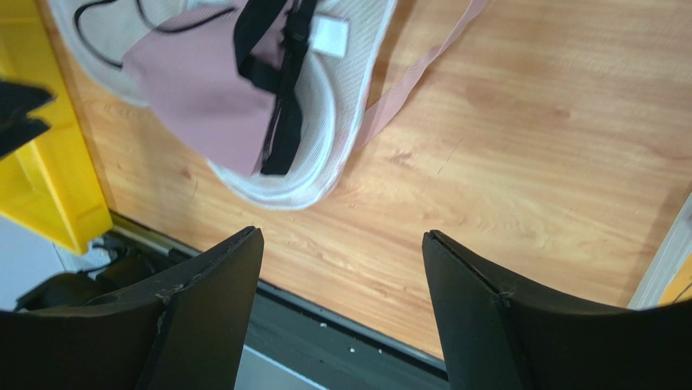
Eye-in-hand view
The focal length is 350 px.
Q1. Relative to the bra at (203,89), is a rightward gripper move in the camera view a move away from or toward it?
A1. away from

Q2. Would the left-right distance between the bra at (203,89) and the pink trim strap at (414,77) start shrinking if the bra at (203,89) rolled toward the right of the picture?
A2. yes

